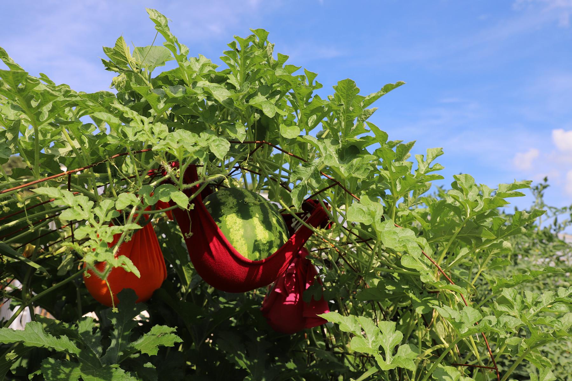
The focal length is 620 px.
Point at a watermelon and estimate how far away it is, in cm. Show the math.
Pixel: (248, 221)
Opposite edges: (213, 193), (279, 248)
Span in pixels = √((279 - 213)² + (248 - 193)²) = 86 px
True span ≈ 22.2 cm
Depth = focal length × true span / span in pixels = 620 × 22.2 / 86 = 160.0 cm
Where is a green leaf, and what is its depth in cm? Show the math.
Pixel: (157, 340)
Opposite edges: (133, 347), (176, 329)
Span in pixels = √((176 - 133)² + (347 - 329)²) = 47 px
True span ≈ 12.3 cm
Depth = focal length × true span / span in pixels = 620 × 12.3 / 47 = 162.3 cm
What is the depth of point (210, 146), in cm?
137.3
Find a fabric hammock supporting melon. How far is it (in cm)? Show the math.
Pixel: (225, 255)
Opposite edges: (183, 236), (294, 255)
Span in pixels = √((294 - 183)² + (255 - 236)²) = 113 px
True span ≈ 28.7 cm
Depth = focal length × true span / span in pixels = 620 × 28.7 / 113 = 157.5 cm
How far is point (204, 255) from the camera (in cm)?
157.6
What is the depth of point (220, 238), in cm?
155.5
